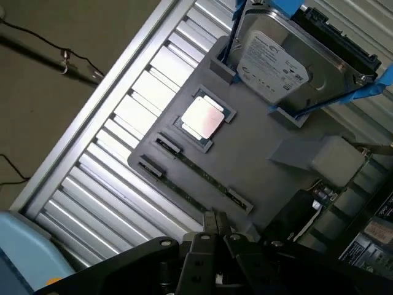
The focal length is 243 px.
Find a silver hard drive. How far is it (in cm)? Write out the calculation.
Pixel: (277, 57)
Edges: (237, 32), (334, 97)
Size in pixels = √((334 − 237)² + (97 − 32)²) = 117 px
True size ≈ 9.7 cm
Depth = focal length × true size ÷ size in pixels = 243 × 9.7 ÷ 117 = 20.1 cm
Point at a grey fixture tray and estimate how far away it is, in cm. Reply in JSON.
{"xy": [258, 141], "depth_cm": 30.6}
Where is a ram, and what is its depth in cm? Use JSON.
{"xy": [200, 174], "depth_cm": 30.9}
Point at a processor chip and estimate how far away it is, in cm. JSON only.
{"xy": [203, 120], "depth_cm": 29.4}
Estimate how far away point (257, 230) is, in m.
0.290
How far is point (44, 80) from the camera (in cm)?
119.7
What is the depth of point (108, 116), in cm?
32.2
